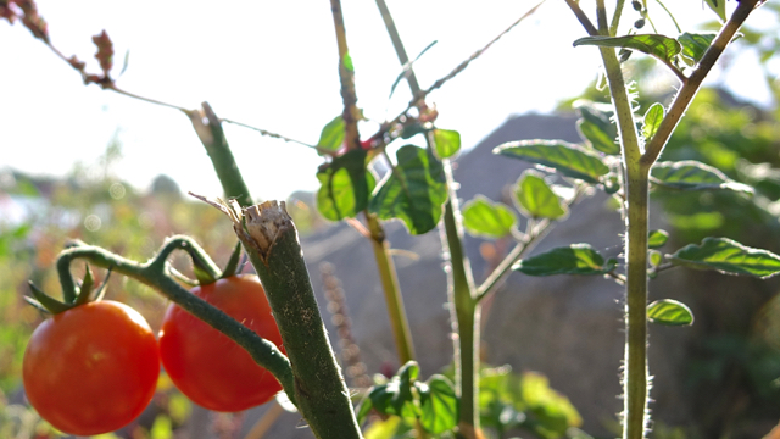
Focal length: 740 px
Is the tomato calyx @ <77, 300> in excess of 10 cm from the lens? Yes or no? Yes.
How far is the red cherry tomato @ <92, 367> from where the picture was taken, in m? Around 0.165 m.
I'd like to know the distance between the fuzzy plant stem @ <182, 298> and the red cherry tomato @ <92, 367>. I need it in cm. Estimated: 4.4 cm.
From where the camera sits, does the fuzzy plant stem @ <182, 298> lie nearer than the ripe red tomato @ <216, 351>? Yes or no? Yes.
